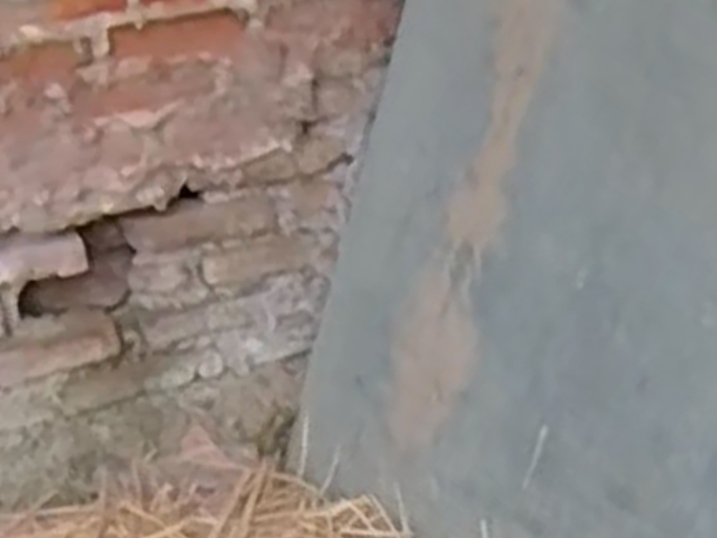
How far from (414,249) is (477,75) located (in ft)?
0.706

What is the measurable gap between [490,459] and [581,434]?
127 millimetres

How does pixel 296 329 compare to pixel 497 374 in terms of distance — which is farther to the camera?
pixel 296 329

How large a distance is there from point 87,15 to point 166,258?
32.4 centimetres

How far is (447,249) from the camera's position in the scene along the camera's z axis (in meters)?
1.428

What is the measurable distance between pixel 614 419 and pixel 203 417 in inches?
25.21

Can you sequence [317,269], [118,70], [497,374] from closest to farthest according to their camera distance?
[497,374] < [118,70] < [317,269]

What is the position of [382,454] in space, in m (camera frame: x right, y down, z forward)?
(0.030, 0.230, 1.528)

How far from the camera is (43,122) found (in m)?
1.462

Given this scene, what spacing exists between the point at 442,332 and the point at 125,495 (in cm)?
45.5

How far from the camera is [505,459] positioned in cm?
131.9

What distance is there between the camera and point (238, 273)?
1639 mm

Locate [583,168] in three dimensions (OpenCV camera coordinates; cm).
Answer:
(23.2, -10.3, 129.2)

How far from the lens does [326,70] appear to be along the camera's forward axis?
1.612m

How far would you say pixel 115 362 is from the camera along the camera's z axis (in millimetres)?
1602

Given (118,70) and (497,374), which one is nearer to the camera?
(497,374)

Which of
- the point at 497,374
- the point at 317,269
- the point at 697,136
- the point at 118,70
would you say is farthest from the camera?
the point at 317,269

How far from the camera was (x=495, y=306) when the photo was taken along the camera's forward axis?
4.445 feet

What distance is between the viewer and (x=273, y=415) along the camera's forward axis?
5.583ft

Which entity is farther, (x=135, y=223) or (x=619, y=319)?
(x=135, y=223)

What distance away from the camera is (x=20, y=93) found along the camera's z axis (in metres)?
1.437

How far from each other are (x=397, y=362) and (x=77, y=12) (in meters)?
0.567

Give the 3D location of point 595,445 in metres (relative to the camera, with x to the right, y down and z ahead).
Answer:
(0.236, 0.177, 1.236)
